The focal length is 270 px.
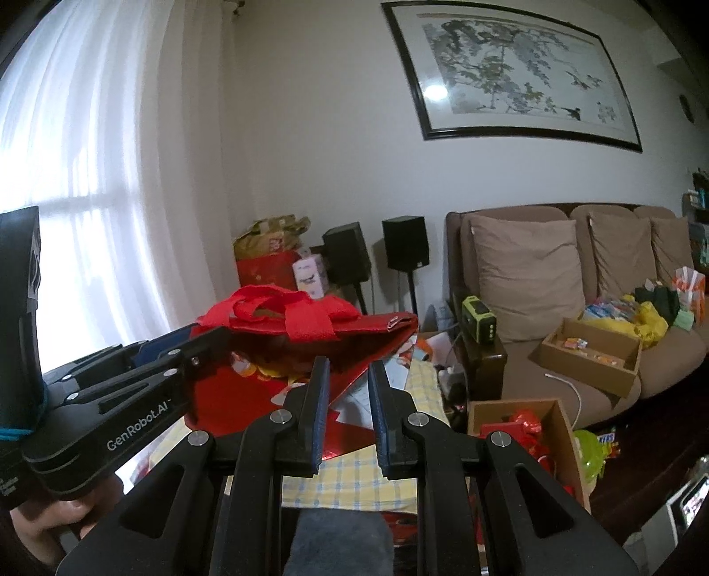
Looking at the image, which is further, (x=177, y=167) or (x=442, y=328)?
(x=442, y=328)

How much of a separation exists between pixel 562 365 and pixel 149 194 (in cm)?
135.1

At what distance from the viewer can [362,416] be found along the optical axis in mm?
130

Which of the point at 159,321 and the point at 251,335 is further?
the point at 159,321

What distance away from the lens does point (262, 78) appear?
43.20 inches

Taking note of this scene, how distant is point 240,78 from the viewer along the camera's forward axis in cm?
106.9

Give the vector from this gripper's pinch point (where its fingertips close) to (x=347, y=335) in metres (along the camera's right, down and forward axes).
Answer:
(-0.001, -0.014, 0.015)

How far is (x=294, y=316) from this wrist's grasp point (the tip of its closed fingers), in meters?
0.047

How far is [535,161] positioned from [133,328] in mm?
1833

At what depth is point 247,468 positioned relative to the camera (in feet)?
0.183

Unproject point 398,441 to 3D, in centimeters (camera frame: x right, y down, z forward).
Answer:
(1.5, 4.3, 7.1)

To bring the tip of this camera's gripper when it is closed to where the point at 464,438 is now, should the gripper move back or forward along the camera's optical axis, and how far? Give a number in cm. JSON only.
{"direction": "back", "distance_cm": 5.9}

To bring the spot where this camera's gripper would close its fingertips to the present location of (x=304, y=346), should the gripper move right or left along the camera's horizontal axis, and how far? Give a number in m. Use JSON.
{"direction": "left", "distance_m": 0.026}

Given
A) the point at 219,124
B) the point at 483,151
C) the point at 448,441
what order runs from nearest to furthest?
the point at 448,441, the point at 219,124, the point at 483,151

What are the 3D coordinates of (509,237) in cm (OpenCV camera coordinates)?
(65.4, -23.0, 95.1)

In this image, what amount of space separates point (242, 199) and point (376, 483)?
1243 mm

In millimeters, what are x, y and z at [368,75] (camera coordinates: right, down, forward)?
(108, -1118, 1061)

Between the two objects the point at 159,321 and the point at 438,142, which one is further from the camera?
the point at 438,142

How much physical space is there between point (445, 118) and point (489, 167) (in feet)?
1.079

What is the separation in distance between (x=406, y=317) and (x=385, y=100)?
4.491 feet

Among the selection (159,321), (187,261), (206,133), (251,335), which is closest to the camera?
(251,335)

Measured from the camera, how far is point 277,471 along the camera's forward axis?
6.1cm

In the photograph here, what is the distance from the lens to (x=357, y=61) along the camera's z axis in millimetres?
1038

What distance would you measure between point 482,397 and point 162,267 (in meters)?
0.966

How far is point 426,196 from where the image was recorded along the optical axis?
122.8 centimetres

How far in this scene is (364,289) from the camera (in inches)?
55.73

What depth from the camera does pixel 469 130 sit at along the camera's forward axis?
1.082 metres
